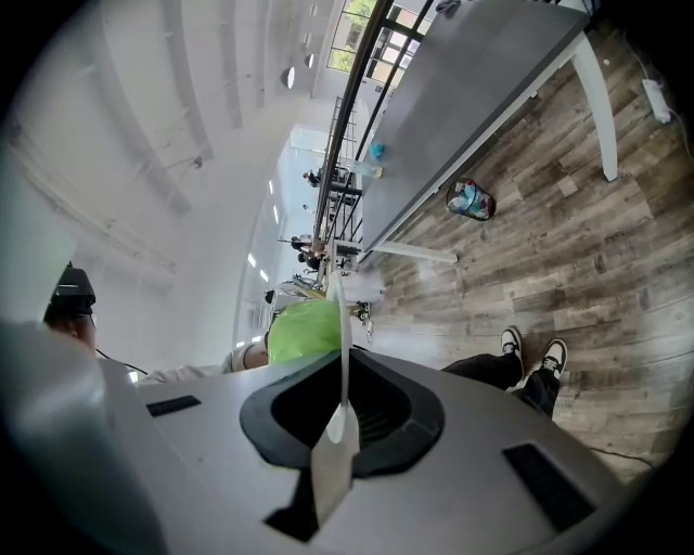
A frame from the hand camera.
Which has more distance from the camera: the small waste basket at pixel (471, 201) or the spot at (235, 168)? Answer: spot at (235, 168)
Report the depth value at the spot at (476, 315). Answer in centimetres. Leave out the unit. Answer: 74.5
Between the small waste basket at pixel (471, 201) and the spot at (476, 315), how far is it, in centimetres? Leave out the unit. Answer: 60.5
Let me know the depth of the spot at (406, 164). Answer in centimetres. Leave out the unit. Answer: 47.5
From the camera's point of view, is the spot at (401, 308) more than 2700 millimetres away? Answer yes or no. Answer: no
